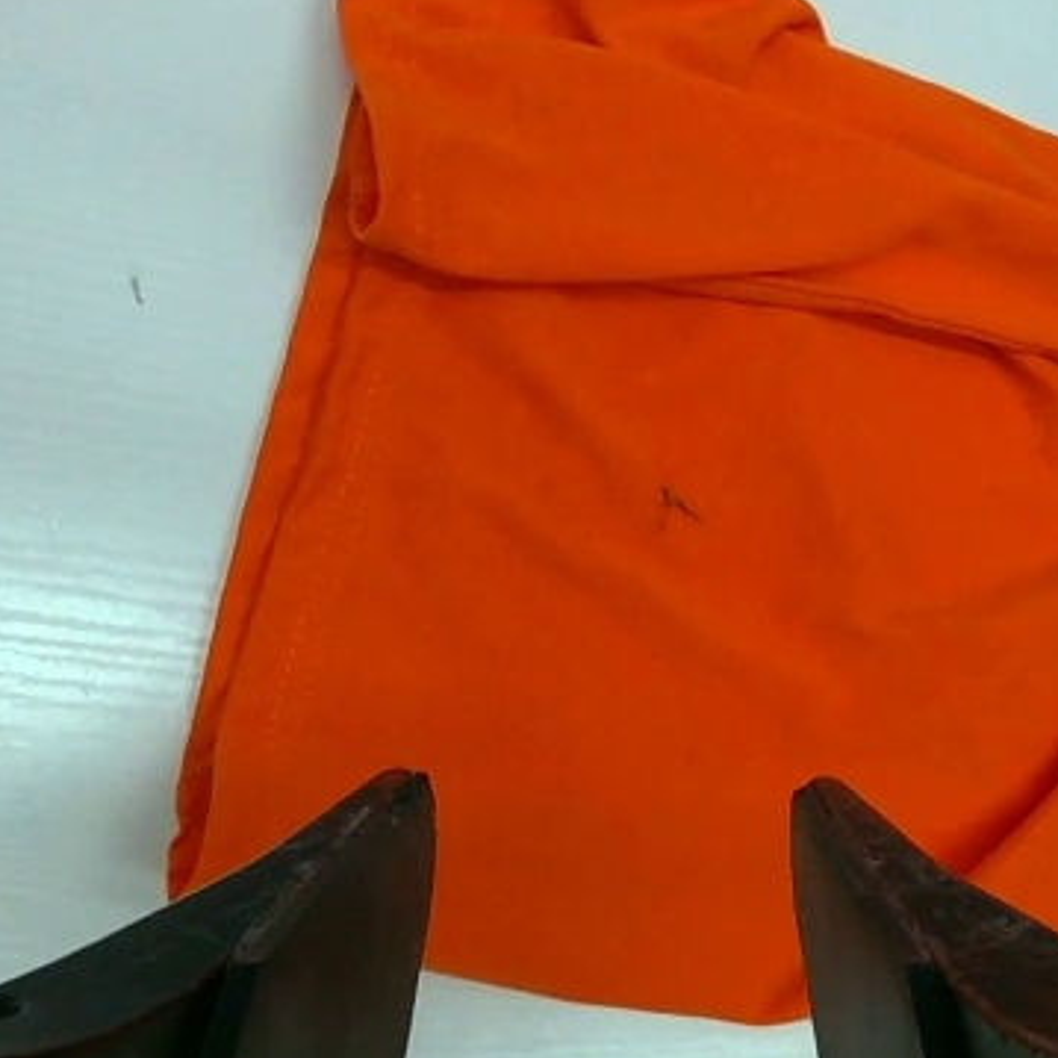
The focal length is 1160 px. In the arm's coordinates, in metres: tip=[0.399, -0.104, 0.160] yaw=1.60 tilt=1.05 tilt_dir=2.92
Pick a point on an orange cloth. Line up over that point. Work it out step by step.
Orange cloth: pixel (764, 419)
Going straight down, the gripper lands at: (401, 791)
Error right in the picture ~ 0.097 m
Error up in the picture ~ 0.103 m
Picture right, in the arm's axes = (cos(yaw), sin(yaw)) = (cos(1.60), sin(1.60)) = (-0.029, 1.000)
Picture up, in the arm's axes = (-sin(yaw), cos(yaw)) = (-1.000, -0.029)
Move = error right * picture right + error up * picture up = 0.097 * (-0.029, 1.000) + 0.103 * (-1.000, -0.029) = (-0.106, 0.094) m
Target = tip + move = (0.399, -0.104) + (-0.106, 0.094) = (0.293, -0.010) m
Distance to move = sqrt((-0.106)**2 + 0.094**2) = 0.142 m
Lined up already (within 0.02 m)? 0.142 >= 0.02, so no
